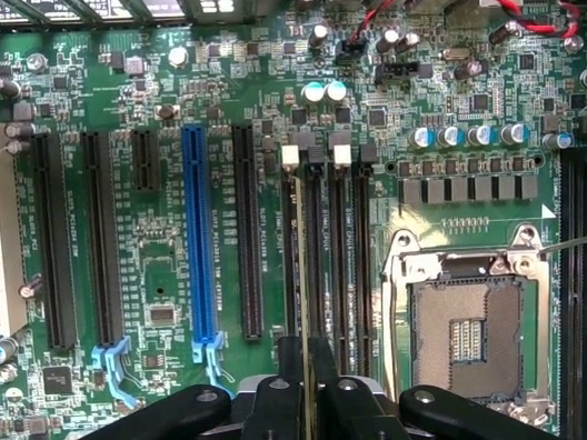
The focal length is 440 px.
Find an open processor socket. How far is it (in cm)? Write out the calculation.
Position in the image: (469, 325)
Endpoints: (384, 328), (549, 324)
Size in the image = sqrt((549 - 384)**2 + (328 - 324)**2) = 165 px
Physical size ~ 7.7 cm
Distance from the camera = focal length * physical size / size in the image = 440 * 7.7 / 165 = 20.5 cm
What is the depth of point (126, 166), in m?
0.19
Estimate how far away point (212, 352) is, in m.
0.18
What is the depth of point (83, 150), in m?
0.18
